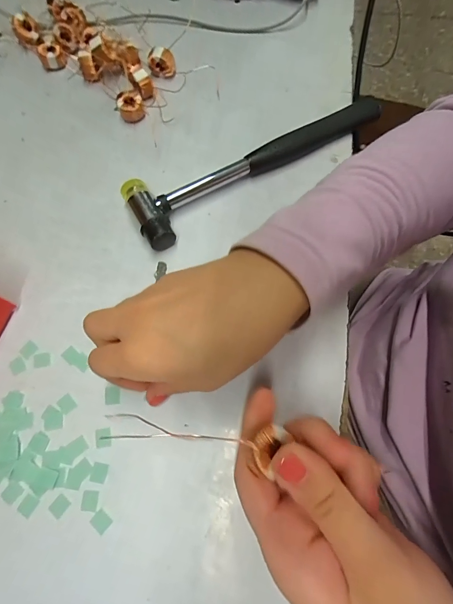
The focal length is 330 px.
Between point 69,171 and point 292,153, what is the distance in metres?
0.199

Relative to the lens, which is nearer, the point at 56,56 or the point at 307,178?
the point at 307,178

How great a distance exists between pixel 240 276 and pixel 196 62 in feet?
0.950

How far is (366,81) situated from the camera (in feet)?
4.211

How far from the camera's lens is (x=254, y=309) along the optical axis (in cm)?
16.2

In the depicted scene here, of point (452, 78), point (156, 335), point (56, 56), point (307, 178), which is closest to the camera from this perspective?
point (156, 335)

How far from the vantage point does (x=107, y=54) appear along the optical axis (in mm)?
302

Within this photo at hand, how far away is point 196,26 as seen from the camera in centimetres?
34.5

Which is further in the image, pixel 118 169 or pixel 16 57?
pixel 16 57

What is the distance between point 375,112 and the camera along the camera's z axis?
289mm

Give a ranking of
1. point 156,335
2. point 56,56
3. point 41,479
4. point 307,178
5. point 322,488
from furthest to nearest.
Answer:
point 56,56, point 307,178, point 41,479, point 156,335, point 322,488

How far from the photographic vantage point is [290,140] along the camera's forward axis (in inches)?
10.98

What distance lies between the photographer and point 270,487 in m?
0.148

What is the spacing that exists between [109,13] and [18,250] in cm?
25.9

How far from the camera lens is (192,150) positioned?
0.300 meters

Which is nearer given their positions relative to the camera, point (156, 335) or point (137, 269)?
point (156, 335)

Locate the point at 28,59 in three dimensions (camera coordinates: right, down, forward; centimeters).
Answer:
(-20.4, -24.9, 33.6)

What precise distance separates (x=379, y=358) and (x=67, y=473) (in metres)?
0.281

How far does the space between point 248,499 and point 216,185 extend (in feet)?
0.731

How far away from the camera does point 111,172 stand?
0.960 feet

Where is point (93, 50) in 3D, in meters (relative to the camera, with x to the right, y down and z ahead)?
(-0.122, -0.232, 0.301)

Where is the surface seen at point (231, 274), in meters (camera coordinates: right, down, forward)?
(0.003, -0.014, 0.169)

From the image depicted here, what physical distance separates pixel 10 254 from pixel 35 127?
13.2cm
